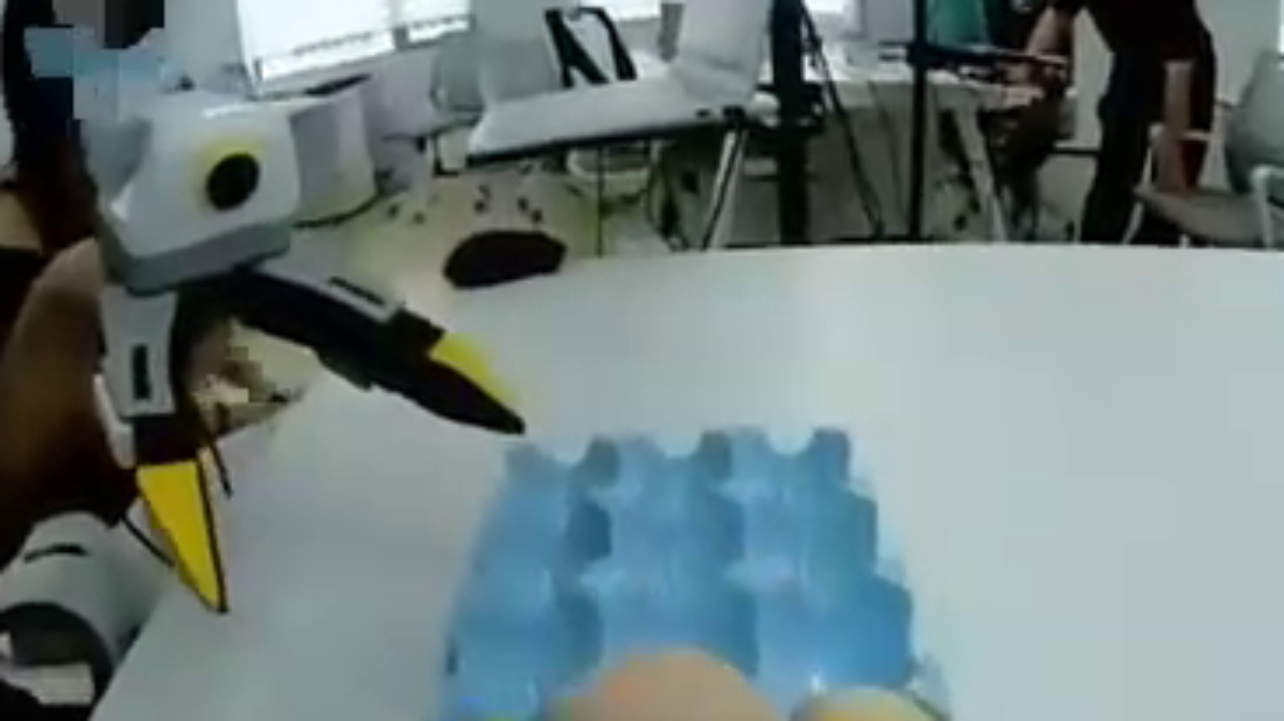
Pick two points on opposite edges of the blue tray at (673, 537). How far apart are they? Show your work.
Actual span: about 14.7 cm
Edge pixels: (459, 585), (896, 563)
Span in the image = sqrt((896 - 459)^2 + (585 - 563)^2) = 438 px
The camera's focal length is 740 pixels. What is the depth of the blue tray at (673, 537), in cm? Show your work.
Distance from the camera = focal length * actual span / span in the image = 740 * 14.7 / 438 = 24.8 cm
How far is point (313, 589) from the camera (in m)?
0.280
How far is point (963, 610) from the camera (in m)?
0.250
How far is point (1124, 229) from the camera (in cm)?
195.7
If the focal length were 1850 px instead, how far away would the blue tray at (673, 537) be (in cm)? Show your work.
Distance from the camera = focal length * actual span / span in the image = 1850 * 14.7 / 438 = 62.1 cm
